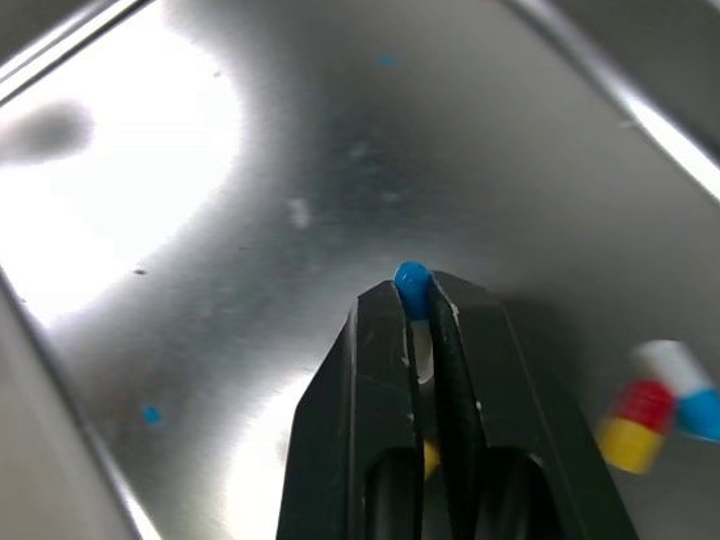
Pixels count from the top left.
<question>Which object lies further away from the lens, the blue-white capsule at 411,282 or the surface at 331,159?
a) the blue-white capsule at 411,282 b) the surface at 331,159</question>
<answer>b</answer>
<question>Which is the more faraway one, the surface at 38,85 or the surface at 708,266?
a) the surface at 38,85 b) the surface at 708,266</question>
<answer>a</answer>
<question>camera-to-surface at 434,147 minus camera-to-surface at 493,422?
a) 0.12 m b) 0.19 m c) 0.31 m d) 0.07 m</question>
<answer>d</answer>
